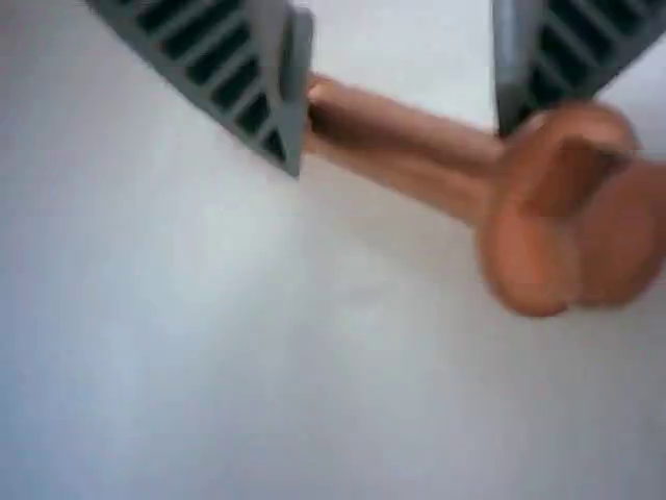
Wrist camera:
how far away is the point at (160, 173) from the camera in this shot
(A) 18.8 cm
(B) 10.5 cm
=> (B) 10.5 cm
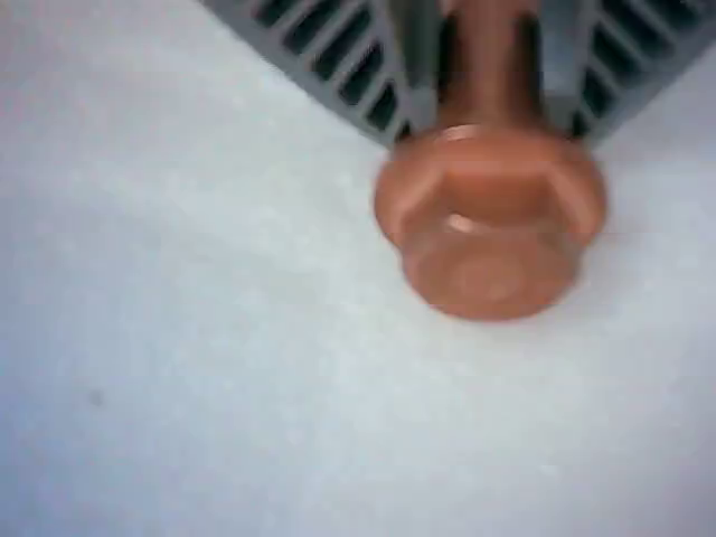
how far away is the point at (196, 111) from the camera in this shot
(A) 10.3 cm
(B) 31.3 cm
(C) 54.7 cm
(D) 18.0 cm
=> (A) 10.3 cm
